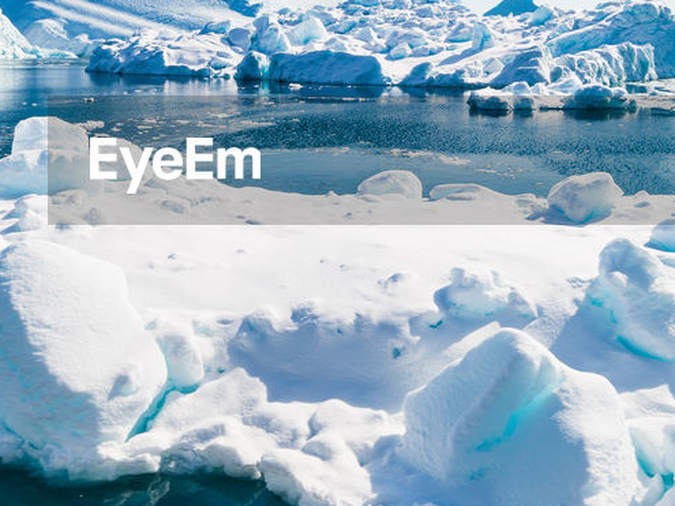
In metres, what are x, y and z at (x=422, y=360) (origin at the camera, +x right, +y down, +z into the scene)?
(0.69, 0.85, 6.40)

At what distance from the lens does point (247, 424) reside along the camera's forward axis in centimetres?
605

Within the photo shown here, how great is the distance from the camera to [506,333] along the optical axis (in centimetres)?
519

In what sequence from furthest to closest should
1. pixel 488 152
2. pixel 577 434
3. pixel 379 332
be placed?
pixel 488 152 → pixel 379 332 → pixel 577 434

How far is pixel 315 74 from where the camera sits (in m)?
50.0

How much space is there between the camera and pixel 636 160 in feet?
68.0

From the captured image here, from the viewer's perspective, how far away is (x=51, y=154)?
9724 mm

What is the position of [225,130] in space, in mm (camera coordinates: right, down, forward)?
(-3930, -4390, 25768)

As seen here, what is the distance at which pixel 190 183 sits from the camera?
12.0 meters

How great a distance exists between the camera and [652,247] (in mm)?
8460

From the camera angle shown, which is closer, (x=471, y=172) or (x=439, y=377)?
(x=439, y=377)

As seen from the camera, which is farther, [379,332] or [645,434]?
[379,332]

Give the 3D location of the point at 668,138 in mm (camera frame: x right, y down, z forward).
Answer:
(10904, -3910, 24904)

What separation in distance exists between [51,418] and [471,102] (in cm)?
3163

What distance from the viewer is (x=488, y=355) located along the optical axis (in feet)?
17.1

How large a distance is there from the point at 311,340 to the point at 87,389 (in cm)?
184

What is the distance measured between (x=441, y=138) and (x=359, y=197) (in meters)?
13.5

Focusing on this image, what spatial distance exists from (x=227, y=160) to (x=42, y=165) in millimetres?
9703

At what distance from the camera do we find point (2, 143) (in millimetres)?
20926

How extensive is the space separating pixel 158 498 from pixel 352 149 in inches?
667

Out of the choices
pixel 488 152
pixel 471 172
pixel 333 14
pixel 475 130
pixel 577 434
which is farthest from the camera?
pixel 333 14

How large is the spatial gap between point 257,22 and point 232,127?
122ft
